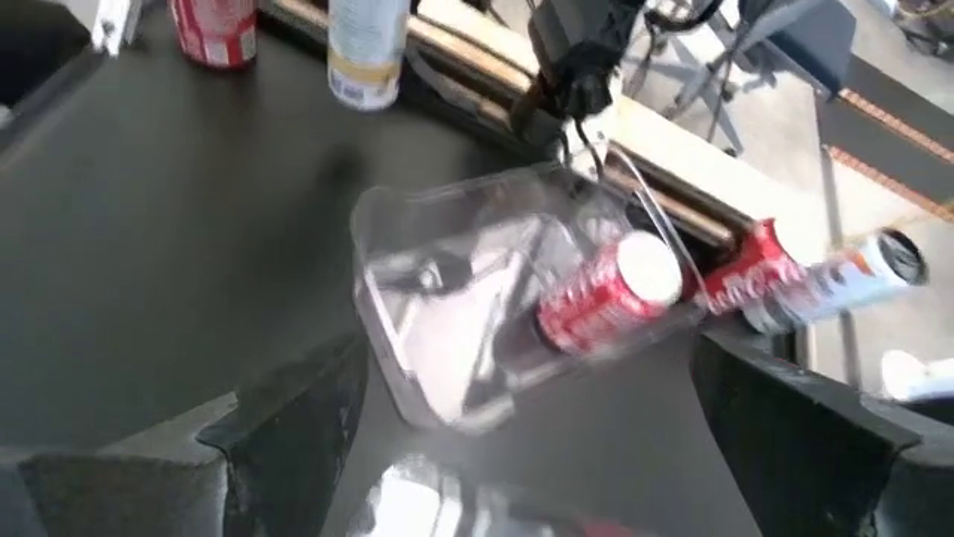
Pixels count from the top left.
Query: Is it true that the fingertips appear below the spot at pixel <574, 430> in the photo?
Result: no
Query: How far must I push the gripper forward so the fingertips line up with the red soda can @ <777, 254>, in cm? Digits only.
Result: 30.7
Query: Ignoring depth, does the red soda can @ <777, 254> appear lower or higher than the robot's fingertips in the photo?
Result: higher
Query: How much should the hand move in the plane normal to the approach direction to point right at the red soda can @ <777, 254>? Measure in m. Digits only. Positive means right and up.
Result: (0.245, -0.082)
